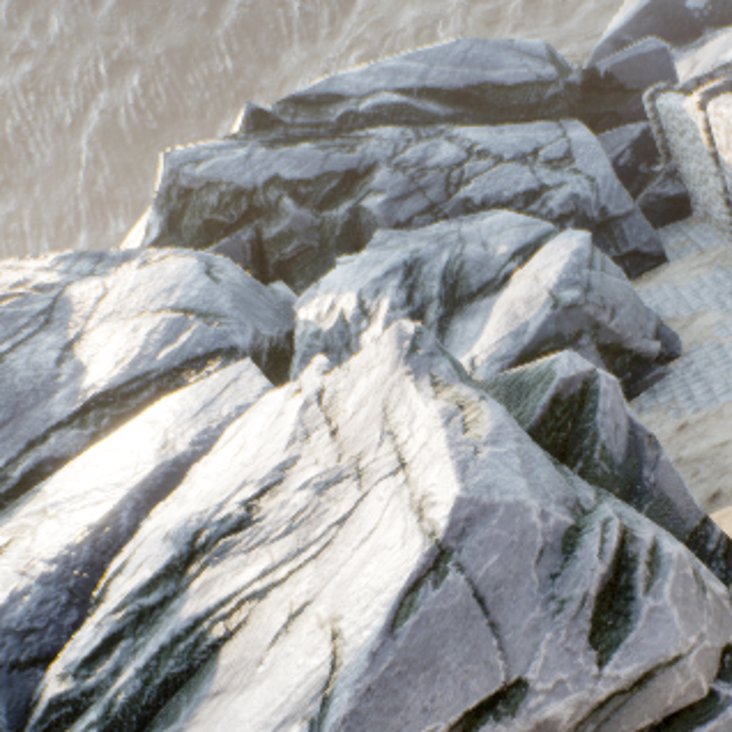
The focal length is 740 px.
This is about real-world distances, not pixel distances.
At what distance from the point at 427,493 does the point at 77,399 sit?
8.32 metres

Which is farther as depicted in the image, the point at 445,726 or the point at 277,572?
the point at 277,572

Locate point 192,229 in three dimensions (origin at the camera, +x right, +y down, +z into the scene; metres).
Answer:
(-4.39, -3.36, 21.40)

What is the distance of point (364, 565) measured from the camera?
4465 mm

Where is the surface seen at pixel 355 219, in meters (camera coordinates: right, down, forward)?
(-0.11, -3.32, 18.82)

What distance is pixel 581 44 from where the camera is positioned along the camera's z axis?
51.6 m

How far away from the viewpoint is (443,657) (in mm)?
3676

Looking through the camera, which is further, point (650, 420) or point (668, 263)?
point (668, 263)

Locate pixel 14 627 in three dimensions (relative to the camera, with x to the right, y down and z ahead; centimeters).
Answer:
(-312, 239, 683)

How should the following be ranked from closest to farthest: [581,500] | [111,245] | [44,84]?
[581,500] → [111,245] → [44,84]

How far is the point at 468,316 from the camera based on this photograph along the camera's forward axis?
41.3ft

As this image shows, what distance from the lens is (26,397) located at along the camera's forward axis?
1224cm

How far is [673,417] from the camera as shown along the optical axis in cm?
1013

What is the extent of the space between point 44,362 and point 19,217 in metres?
80.7

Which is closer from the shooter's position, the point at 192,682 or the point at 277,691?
the point at 277,691

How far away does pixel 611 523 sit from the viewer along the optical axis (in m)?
4.07

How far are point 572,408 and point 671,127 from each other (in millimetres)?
15253

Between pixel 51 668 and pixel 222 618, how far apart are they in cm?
204

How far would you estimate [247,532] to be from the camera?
5634 mm

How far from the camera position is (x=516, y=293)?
39.7 ft

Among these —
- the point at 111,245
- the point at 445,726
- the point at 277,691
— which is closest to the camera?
the point at 445,726

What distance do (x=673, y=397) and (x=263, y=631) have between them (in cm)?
812

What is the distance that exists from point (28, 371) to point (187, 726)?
923cm
